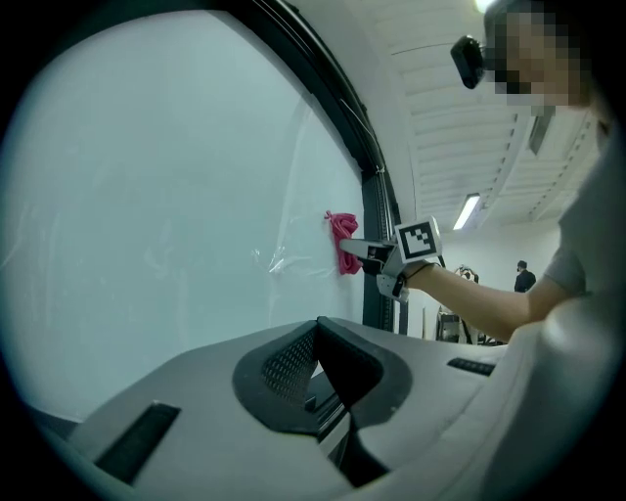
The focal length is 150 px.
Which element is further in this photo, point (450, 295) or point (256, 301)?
point (450, 295)

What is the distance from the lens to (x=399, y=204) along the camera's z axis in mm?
2286

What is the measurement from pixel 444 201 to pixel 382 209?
8.778 ft

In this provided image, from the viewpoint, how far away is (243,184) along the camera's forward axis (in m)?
0.16

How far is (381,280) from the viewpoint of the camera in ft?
0.90

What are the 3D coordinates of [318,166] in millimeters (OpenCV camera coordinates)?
(7, -195, 320)

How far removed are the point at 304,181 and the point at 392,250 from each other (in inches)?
8.17

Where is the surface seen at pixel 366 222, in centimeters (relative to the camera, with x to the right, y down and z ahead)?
(20.2, -10.8, 56.4)

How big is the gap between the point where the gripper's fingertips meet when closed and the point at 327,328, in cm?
1.8

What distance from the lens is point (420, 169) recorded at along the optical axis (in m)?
1.65

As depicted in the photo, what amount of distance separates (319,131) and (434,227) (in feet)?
1.24

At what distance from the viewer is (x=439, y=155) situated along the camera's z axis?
1352mm

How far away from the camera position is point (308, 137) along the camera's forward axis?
11.72 inches

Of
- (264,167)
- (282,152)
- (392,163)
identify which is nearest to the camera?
(264,167)

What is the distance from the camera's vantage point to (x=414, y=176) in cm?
170.8

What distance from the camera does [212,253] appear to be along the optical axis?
0.13 metres

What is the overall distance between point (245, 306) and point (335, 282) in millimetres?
215

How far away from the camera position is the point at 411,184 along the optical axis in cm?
184.1

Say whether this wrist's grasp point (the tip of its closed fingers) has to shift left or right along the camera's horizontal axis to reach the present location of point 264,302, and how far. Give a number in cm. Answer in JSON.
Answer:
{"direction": "left", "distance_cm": 7.2}

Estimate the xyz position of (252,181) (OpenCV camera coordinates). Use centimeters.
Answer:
(-8.1, -8.9, 17.4)

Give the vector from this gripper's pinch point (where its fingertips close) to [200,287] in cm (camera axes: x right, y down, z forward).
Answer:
(-11.5, -1.8, 0.5)

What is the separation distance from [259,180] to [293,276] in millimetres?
147

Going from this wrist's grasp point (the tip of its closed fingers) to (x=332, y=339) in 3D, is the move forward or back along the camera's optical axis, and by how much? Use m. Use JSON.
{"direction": "back", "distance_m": 0.023}

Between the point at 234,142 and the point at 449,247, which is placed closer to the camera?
the point at 234,142

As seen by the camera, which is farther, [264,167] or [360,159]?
[360,159]

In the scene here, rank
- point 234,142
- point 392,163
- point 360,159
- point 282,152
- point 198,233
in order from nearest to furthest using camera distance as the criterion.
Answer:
point 198,233, point 234,142, point 282,152, point 360,159, point 392,163

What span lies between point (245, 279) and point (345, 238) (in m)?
0.23
